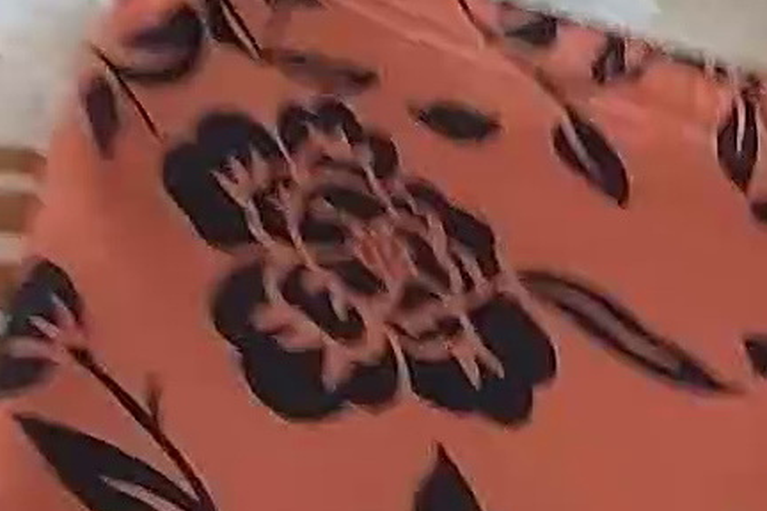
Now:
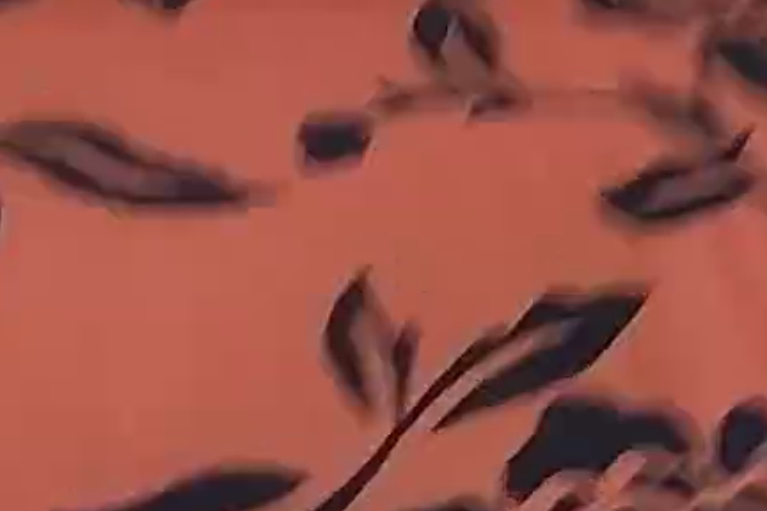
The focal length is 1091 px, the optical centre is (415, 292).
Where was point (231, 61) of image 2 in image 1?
[678, 263]
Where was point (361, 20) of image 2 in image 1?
[753, 256]
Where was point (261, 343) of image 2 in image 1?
[755, 501]
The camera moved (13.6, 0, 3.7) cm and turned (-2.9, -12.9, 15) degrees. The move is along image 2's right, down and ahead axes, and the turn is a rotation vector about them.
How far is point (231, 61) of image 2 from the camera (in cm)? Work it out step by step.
In image 1: (678, 263)
Lens distortion: small
Without the rotation = (678, 263) rotated by (2.9, 12.9, -15) degrees = (930, 96)
Disparity in x = 930 - 231 = 699 px
Pixels from centre = 930 - 415 = 515 px
Depth = (focal length × move right - pixels from centre × move ahead) / disparity = (1091 × 13.6 - 515 × 3.7) / 699 = (14837.6 - 1905.5) / 699 = 12932.1 / 699 = 18.5 cm
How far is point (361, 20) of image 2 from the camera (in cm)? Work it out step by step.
In image 1: (753, 256)
Lens distortion: too large to triangulate
Depth ≈ 18.7 cm
